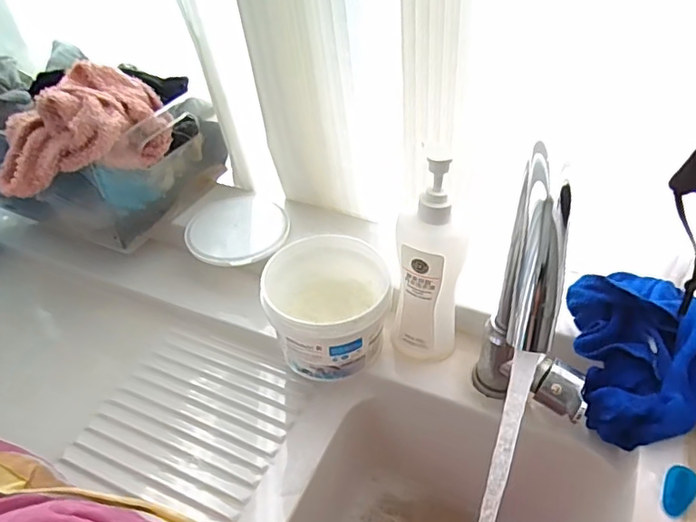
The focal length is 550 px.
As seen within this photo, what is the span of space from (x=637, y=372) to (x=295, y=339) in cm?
29.9

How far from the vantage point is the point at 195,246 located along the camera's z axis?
632mm

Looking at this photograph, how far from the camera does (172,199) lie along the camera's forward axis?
2.222 ft

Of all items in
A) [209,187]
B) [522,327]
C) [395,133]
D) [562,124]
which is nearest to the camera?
[522,327]

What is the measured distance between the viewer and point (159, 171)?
66.6cm

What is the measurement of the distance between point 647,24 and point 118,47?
79.1 cm

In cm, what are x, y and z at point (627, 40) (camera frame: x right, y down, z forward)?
(24.0, -18.9, 46.3)

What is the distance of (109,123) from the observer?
536 millimetres

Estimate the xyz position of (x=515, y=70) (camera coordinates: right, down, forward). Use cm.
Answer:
(15.2, -17.4, 49.4)

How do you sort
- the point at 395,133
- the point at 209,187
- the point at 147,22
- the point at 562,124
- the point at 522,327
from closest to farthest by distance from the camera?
the point at 522,327, the point at 562,124, the point at 395,133, the point at 209,187, the point at 147,22

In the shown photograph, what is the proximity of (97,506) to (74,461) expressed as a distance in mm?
108

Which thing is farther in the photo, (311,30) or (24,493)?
(311,30)

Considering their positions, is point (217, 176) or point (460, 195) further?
point (217, 176)

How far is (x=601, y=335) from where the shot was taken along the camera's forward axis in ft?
1.60

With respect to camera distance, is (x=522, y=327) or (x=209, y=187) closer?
(x=522, y=327)

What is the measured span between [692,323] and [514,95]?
0.25 meters

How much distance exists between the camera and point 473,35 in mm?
471

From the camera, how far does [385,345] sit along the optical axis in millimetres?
585

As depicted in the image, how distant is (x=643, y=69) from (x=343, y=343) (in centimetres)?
35.9

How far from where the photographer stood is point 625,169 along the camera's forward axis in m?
0.52

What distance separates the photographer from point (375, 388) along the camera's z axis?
565mm

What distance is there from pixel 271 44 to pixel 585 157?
32.3 cm

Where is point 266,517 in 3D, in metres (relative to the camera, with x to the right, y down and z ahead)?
(-0.069, 0.217, 0.471)
